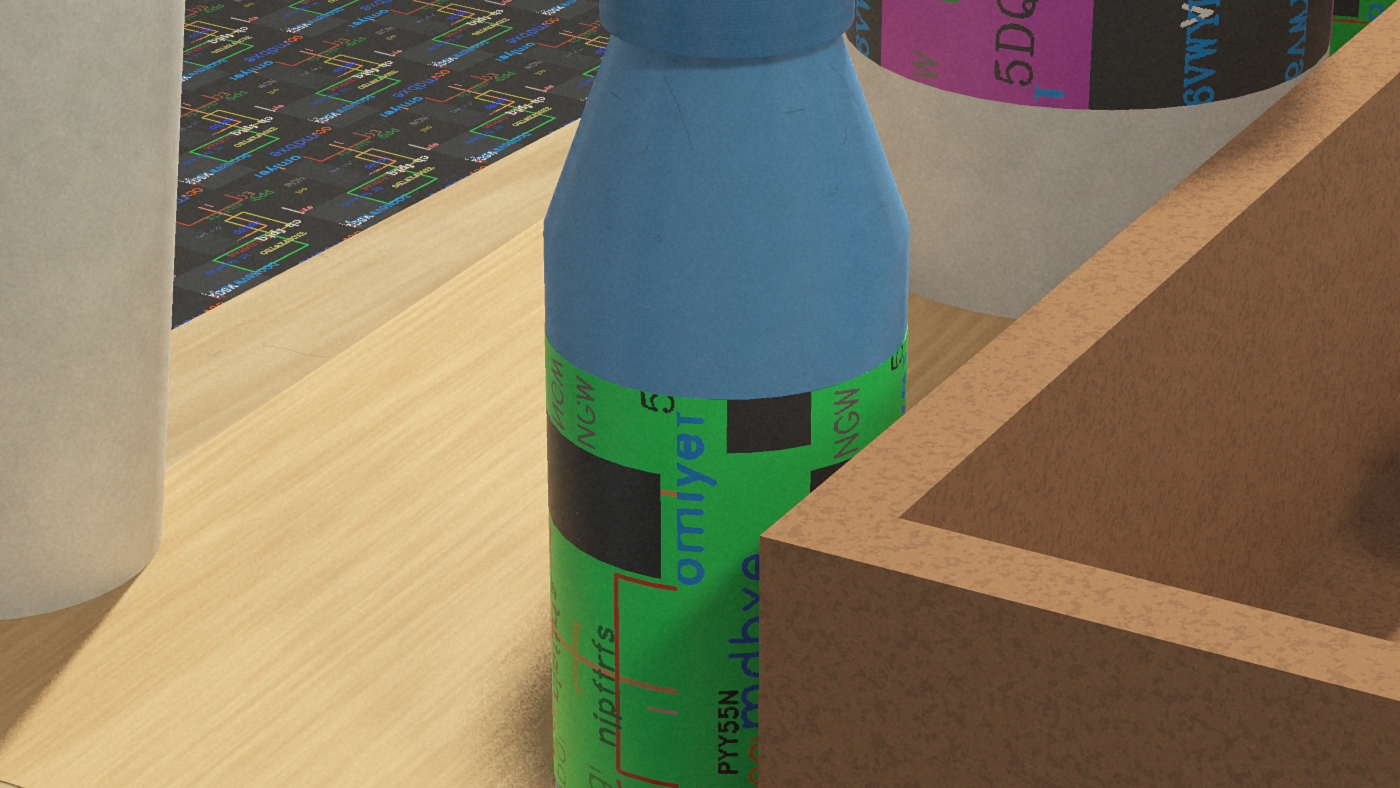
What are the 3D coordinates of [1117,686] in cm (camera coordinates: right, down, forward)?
(4.4, 3.1, 37.2)

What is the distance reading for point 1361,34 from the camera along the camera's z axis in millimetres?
536

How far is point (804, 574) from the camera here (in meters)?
0.387

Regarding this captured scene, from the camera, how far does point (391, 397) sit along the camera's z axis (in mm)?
596

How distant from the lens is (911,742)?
38.9 centimetres

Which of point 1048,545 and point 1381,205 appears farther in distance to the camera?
point 1381,205

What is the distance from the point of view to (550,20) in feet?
9.861

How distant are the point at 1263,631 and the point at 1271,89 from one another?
0.262 metres

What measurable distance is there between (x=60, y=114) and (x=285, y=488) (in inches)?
3.74

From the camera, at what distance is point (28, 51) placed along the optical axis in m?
0.483

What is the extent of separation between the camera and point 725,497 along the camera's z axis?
0.420m

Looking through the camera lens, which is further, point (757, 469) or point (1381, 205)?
point (1381, 205)

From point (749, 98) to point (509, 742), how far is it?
0.124 m

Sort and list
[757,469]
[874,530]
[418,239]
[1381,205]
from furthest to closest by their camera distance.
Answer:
[418,239], [1381,205], [757,469], [874,530]

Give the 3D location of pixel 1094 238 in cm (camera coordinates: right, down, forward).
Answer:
(6.8, -2.7, 61.6)

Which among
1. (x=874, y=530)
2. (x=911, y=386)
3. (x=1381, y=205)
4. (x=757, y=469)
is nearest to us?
(x=874, y=530)

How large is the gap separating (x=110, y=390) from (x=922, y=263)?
0.560 feet

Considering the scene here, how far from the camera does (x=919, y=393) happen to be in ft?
1.961

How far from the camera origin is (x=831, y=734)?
394 mm

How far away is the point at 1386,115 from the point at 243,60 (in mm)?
2454

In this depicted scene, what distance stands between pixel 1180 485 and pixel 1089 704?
104 mm

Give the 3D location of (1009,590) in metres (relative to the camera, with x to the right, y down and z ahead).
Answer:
(0.033, 0.021, 0.377)
